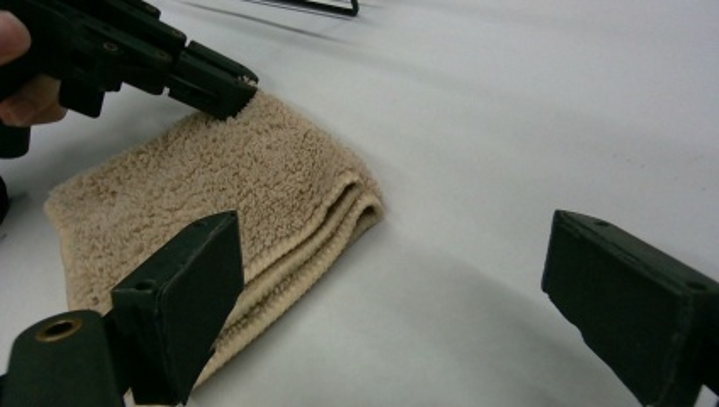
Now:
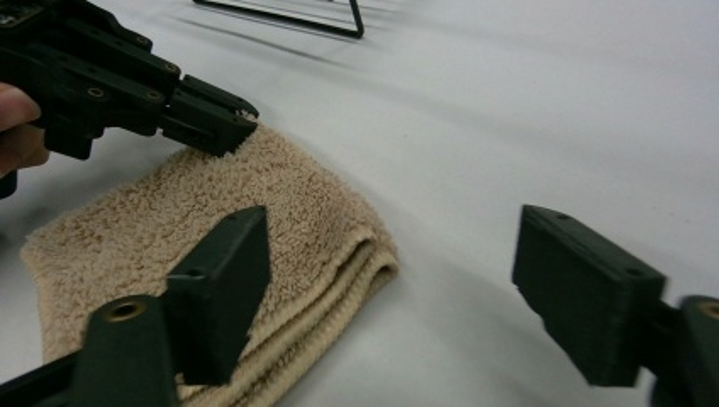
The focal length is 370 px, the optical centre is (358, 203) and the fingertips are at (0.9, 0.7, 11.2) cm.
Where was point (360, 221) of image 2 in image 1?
[348, 167]
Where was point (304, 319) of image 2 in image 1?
[297, 254]
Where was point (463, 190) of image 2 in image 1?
[446, 146]
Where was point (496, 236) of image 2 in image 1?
[474, 184]
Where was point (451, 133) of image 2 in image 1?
[437, 97]
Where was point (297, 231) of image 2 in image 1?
[292, 180]
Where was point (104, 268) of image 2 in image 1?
[118, 217]
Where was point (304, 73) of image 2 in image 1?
[302, 48]
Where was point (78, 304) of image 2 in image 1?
[96, 247]
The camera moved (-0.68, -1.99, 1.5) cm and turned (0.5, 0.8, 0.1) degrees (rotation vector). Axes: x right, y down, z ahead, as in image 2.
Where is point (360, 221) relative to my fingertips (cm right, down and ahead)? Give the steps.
Match in image 1: (348, 167)
Lens distortion: small
With the camera's turn undone = (348, 167) rotated by (-0.5, -0.8, -0.1) degrees = (343, 170)
Parallax in y = 170 - 221 = -51 px
Pixels from centre = 170 - 203 = -33 px
Depth = (focal length × move down - pixels from centre × move ahead) / parallax = (370 × (-1.99) - (-33) × 1.5) / (-51) = (-736.3 - (-49.5)) / (-51) = -686.8 / (-51) = 13.5 cm
Right of the camera = (x - centre x) × depth / focal length = (360 - 358) × 13.5 / 370 = 0.1 cm
Down from the camera = (y - centre y) × depth / focal length = (221 - 203) × 13.5 / 370 = 0.7 cm
Offset = (right, down, depth) - fingertips = (0.1, 0.7, 13.5) - (0.9, 0.7, 11.2) = (-0.8, 0.0, 2.3) cm
Is that point where the fingertips would close? no
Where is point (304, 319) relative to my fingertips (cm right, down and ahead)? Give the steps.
Match in image 1: (297, 254)
Lens distortion: small
With the camera's turn undone = (297, 254) rotated by (-0.5, -0.8, -0.1) degrees = (292, 258)
Parallax in y = 258 - 319 = -61 px
Pixels from centre = 258 - 203 = 55 px
Depth = (focal length × move down - pixels from centre × move ahead) / parallax = (370 × (-1.99) - 55 × 1.5) / (-61) = (-736.3 - 82.5) / (-61) = -818.8 / (-61) = 13.4 cm
Right of the camera = (x - centre x) × depth / focal length = (304 - 358) × 13.4 / 370 = -2.0 cm
Down from the camera = (y - centre y) × depth / focal length = (319 - 203) × 13.4 / 370 = 4.2 cm
Offset = (right, down, depth) - fingertips = (-2.0, 4.2, 13.4) - (0.9, 0.7, 11.2) = (-2.9, 3.5, 2.2) cm
Is that point where the fingertips would close? no
